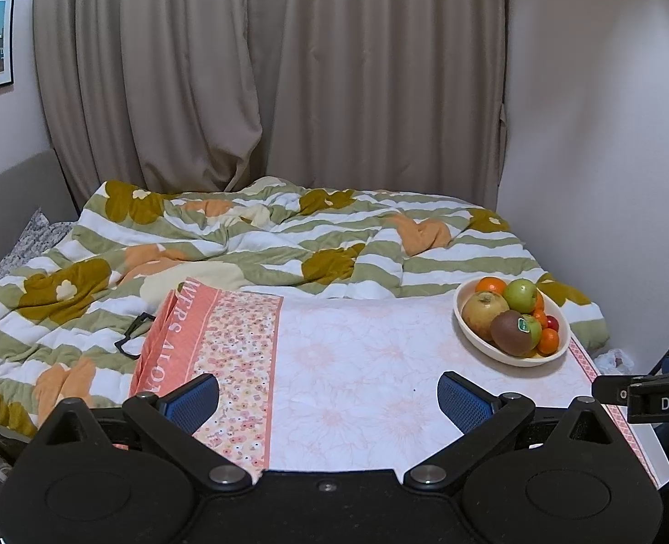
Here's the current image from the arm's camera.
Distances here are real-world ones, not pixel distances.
<question>Work out how far point (374, 170) is from point (369, 124).</question>
<answer>Just about 0.23 m.</answer>
<question>Range to point (456, 167)?</question>
<answer>1.56 m from the camera.</answer>
<question>which is nearer, point (306, 11) or point (331, 146)</question>
<answer>Pretty sure it's point (306, 11).</answer>
<question>Find the distance between point (374, 170) and the camera.</question>
<answer>About 1.55 m from the camera.</answer>
<question>Using depth, how far is point (456, 167) from point (331, 146)?</question>
<answer>Around 0.62 m, point to point.</answer>
<question>what is distance of point (327, 116) to the camera</question>
<answer>I'd say 1.41 m.</answer>
